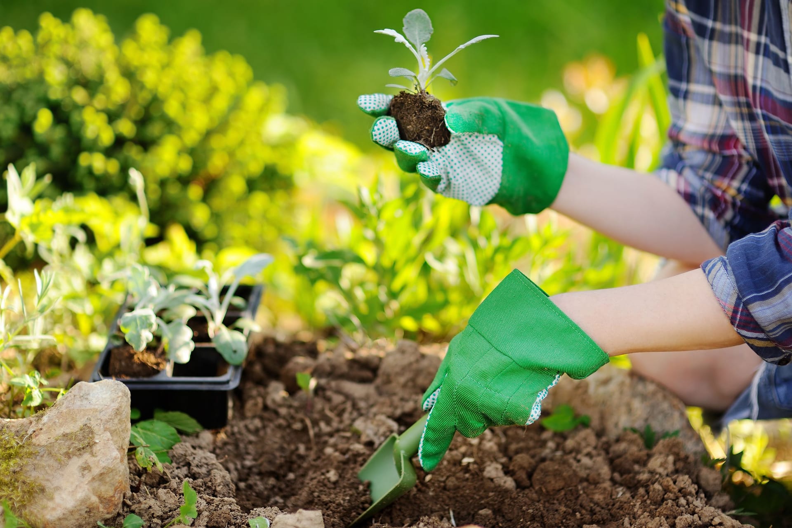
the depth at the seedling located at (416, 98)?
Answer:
88.1 cm.
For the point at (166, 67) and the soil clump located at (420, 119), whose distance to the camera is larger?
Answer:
The point at (166, 67).
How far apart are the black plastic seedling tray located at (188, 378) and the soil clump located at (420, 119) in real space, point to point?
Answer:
31.7 cm.
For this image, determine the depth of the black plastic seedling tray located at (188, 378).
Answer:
92.5 cm.
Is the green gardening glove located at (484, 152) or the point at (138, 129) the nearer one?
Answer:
The green gardening glove located at (484, 152).
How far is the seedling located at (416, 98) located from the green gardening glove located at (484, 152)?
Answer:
9.7 cm.
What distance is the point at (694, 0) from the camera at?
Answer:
99.0 cm.
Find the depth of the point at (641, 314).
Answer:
80.2 cm.
